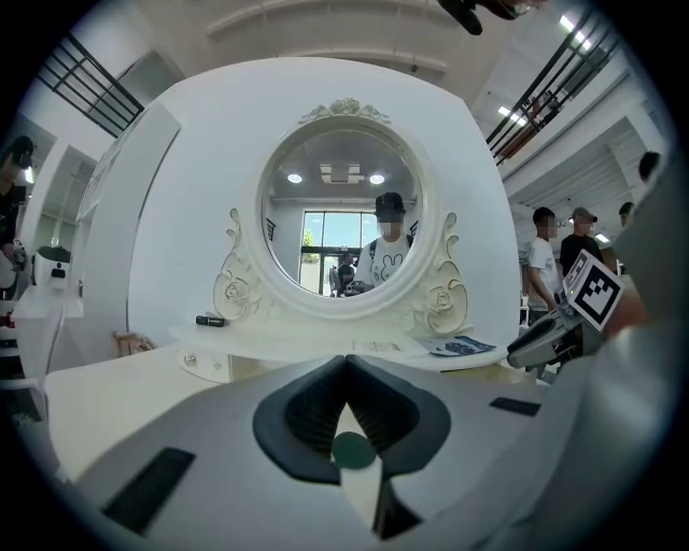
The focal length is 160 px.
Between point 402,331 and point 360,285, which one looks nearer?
point 402,331

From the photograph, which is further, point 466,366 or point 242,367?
point 242,367

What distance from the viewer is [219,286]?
369 mm

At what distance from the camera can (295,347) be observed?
0.974 ft

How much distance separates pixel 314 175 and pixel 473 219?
0.51 m

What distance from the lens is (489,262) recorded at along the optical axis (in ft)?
1.29

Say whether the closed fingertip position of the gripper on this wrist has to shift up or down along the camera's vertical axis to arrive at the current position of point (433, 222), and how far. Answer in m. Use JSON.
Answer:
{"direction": "up", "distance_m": 0.178}

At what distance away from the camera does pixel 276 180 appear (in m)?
0.44

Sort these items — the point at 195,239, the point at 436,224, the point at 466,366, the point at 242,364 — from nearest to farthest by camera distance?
1. the point at 466,366
2. the point at 242,364
3. the point at 436,224
4. the point at 195,239

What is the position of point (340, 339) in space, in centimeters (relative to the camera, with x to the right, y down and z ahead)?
(-0.3, 15.0, 34.8)

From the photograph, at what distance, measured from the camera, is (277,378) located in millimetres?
72

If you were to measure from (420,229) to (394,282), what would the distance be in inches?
6.08

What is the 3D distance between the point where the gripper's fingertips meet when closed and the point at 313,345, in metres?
0.23

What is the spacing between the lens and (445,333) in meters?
0.34

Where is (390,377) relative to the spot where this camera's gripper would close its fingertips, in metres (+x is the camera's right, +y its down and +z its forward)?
(0.016, 0.000, -0.037)

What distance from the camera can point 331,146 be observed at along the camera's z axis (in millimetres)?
459

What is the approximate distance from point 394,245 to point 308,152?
413mm

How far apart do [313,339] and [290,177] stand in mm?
471

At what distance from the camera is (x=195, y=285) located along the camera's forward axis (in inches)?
15.49

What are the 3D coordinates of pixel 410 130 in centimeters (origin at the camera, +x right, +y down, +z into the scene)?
(23.8, -49.3, 43.3)

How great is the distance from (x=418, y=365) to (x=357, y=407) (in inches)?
7.41

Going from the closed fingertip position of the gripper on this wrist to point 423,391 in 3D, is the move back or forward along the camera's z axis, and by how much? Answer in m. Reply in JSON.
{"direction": "back", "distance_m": 0.053}

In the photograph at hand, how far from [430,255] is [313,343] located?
0.33 m

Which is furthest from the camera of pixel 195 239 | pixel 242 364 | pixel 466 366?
pixel 195 239

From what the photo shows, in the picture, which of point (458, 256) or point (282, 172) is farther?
point (282, 172)

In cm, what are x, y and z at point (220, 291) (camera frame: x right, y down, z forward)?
(-32.0, 4.9, 36.8)

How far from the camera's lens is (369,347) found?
11.81 inches
